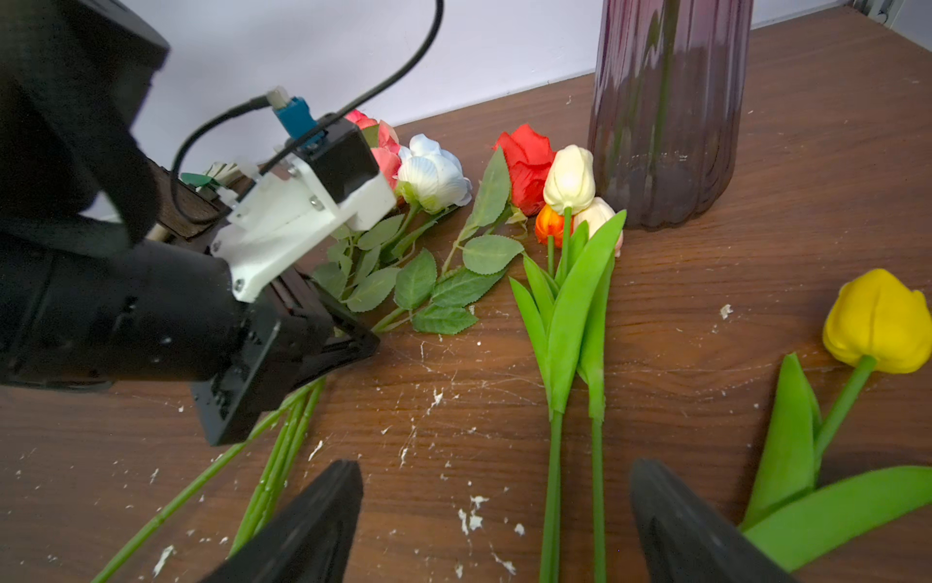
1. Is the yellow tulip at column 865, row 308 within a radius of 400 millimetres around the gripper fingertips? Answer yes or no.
yes
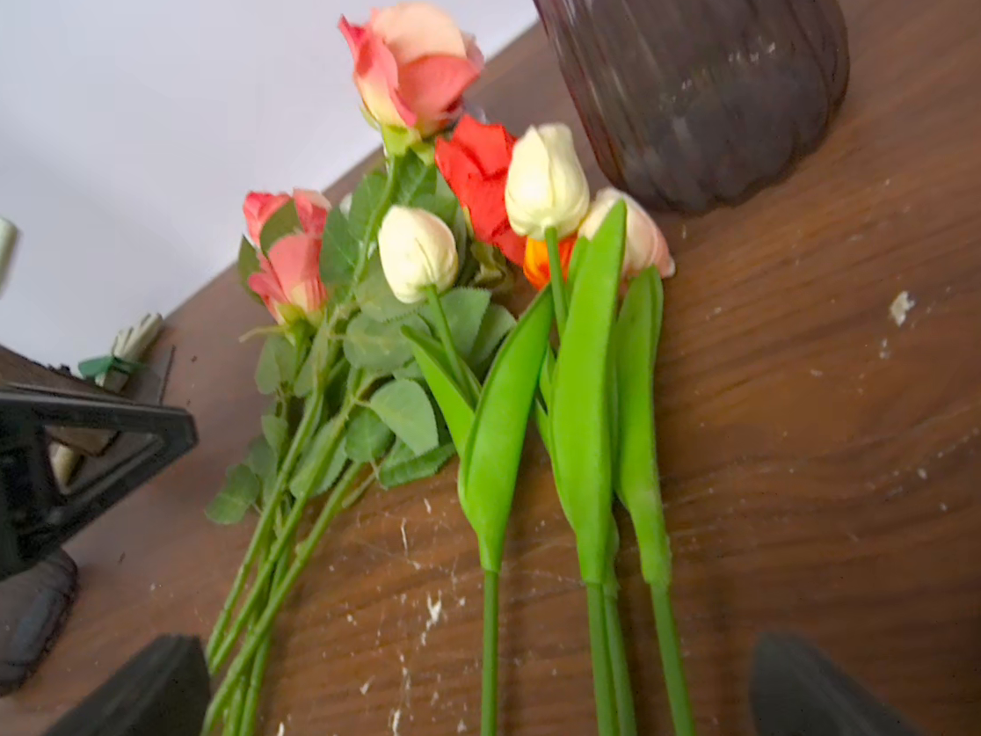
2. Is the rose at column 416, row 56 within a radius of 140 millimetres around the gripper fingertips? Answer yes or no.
no
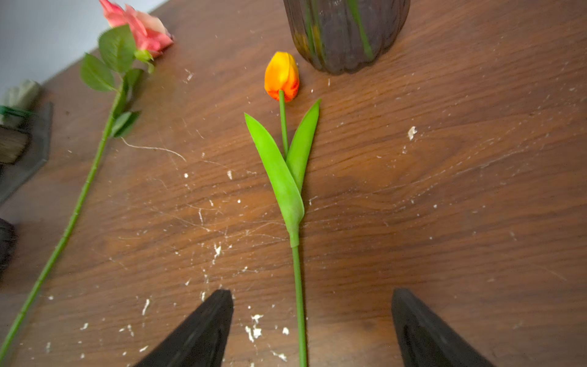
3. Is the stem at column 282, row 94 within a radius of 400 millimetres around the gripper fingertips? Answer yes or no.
yes
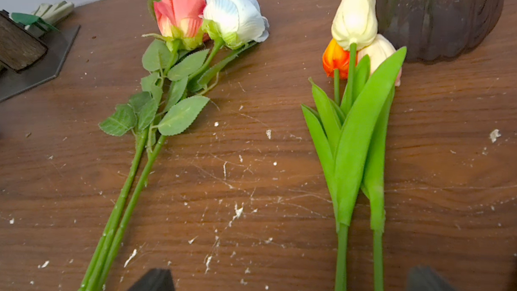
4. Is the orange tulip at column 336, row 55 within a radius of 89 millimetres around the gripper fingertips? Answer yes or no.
no
